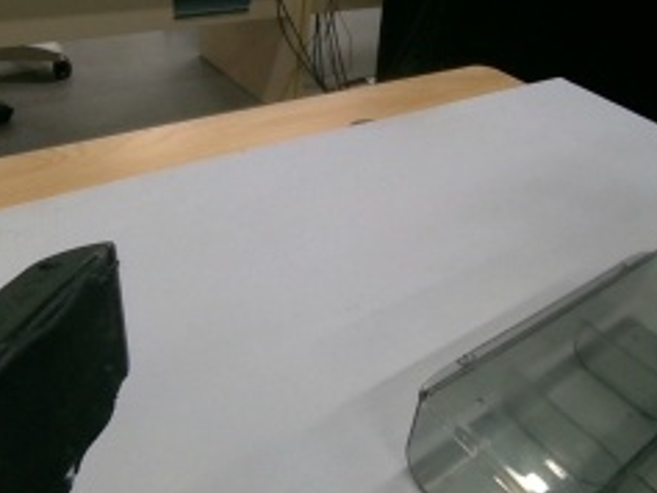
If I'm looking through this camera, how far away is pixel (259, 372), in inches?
11.3 inches
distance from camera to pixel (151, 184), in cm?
39.9 centimetres
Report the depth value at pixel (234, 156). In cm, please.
44.2 centimetres
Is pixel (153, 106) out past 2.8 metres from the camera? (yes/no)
No
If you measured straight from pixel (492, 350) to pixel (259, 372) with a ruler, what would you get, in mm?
108 millimetres
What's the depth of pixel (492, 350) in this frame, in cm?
25.2 centimetres
